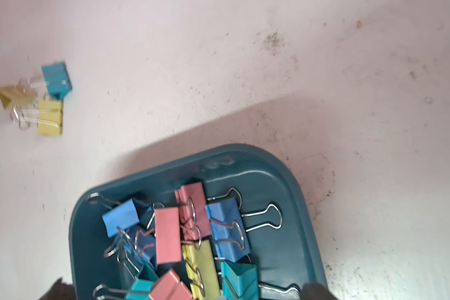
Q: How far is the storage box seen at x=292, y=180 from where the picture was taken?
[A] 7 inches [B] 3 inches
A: A
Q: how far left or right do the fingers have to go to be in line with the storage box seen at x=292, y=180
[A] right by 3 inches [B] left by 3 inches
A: A
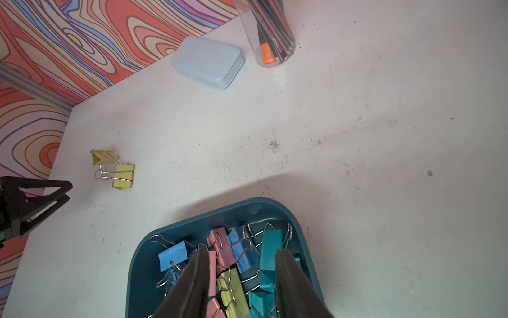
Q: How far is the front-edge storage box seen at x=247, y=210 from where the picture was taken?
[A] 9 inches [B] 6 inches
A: A
